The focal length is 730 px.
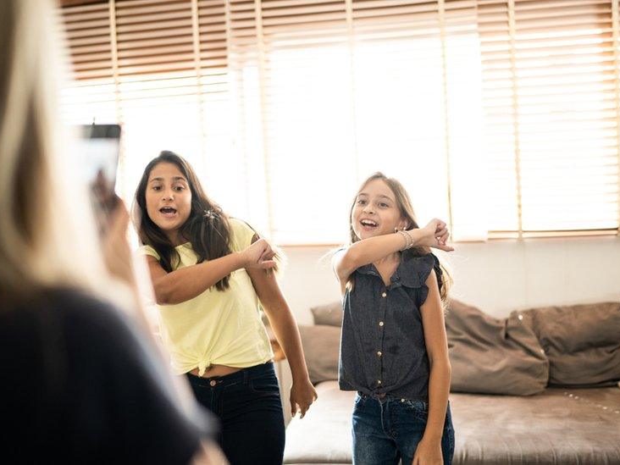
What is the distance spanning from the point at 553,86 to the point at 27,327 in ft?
11.6

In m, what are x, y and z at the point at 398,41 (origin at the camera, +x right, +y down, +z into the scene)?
(0.44, -0.96, 3.71)

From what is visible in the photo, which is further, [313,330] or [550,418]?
[313,330]

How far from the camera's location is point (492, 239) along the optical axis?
372 cm

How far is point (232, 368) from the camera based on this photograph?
205cm

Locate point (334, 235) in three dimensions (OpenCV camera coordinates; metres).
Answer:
(0.13, 0.02, 3.82)

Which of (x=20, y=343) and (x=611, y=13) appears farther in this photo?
(x=611, y=13)

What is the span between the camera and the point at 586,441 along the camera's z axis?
2.77 m

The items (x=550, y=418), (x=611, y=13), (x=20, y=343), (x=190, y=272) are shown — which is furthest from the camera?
(x=611, y=13)

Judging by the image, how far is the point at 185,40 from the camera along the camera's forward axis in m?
3.82

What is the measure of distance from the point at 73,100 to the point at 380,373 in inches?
104

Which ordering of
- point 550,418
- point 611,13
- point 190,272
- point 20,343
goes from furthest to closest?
point 611,13 > point 550,418 > point 190,272 > point 20,343

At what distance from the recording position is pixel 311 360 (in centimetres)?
355

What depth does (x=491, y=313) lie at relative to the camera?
378 cm

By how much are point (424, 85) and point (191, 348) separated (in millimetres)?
2157

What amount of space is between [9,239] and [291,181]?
11.1 ft

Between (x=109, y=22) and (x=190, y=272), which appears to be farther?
(x=109, y=22)

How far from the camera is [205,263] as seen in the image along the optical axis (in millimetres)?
2040

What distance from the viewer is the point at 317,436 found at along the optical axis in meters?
2.88

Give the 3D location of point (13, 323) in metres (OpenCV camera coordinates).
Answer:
(-0.19, 0.06, 0.45)

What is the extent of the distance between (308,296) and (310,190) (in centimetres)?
57

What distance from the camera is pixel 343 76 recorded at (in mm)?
3764

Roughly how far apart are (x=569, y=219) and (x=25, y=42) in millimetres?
3529
